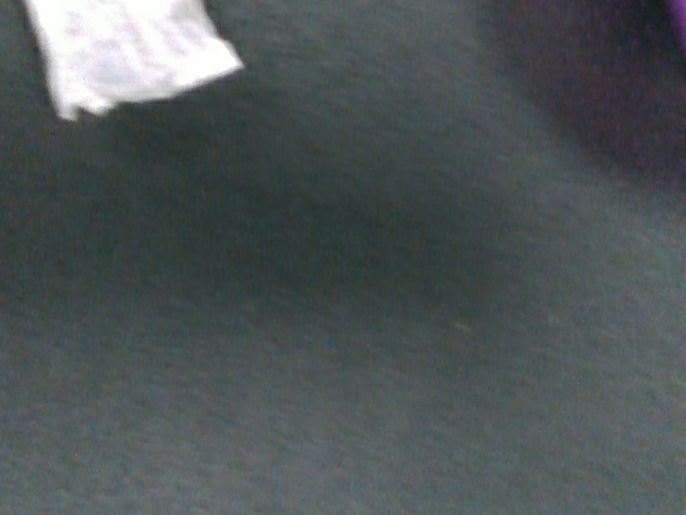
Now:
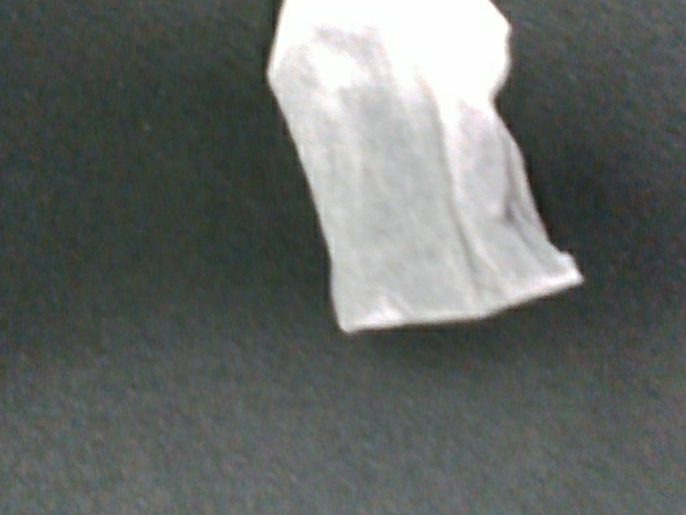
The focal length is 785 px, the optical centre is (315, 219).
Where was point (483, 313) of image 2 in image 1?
[155, 86]
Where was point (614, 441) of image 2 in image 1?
[293, 193]
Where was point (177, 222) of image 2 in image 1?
out of view
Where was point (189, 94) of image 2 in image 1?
out of view
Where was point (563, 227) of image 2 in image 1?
[239, 32]
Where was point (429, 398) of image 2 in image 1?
[149, 176]
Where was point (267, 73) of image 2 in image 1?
out of view
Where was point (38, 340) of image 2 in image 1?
out of view
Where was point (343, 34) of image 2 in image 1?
out of view
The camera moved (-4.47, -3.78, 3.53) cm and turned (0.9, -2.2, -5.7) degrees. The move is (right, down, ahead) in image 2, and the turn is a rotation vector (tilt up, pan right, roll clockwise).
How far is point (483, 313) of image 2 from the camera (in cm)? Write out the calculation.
Match in image 1: (155, 86)
Lens distortion: small
With the camera's turn undone = (155, 86) rotated by (-0.9, 2.2, 5.7) degrees = (200, 86)
Parallax in x = 200 − 483 = -283 px
Pixels from centre = 200 − 315 = -115 px
Depth = (focal length × move right − pixels from centre × move ahead) / parallax = (785 × (-4.47) − (-115) × 3.53) / (-283) = (-3508.95 − (-405.95)) / (-283) = -3103 / (-283) = 11.0 cm
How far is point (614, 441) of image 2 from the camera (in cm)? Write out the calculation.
Match in image 1: (293, 193)
Lens distortion: small
With the camera's turn undone = (293, 193) rotated by (-0.9, 2.2, 5.7) degrees = (325, 205)
Parallax in x = 325 − 614 = -289 px
Pixels from centre = 325 − 315 = 10 px
Depth = (focal length × move right − pixels from centre × move ahead) / parallax = (785 × (-4.47) − 10 × 3.53) / (-289) = (-3508.95 − 35.3) / (-289) = -3544.25 / (-289) = 12.3 cm
